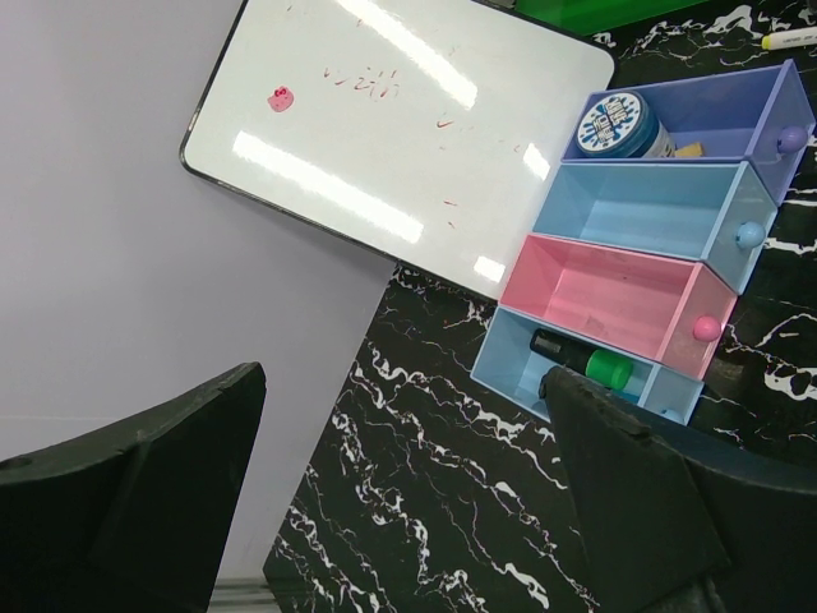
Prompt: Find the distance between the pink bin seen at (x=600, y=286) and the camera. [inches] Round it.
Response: 19 inches

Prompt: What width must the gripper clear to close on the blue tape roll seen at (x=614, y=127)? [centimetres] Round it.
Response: 7 centimetres

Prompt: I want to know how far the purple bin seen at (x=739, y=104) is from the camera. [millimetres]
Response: 394 millimetres

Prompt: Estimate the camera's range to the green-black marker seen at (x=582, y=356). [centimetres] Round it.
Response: 45 centimetres

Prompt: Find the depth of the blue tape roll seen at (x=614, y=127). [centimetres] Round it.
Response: 43 centimetres

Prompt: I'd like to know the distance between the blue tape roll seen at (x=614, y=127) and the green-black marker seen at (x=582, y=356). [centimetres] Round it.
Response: 20 centimetres

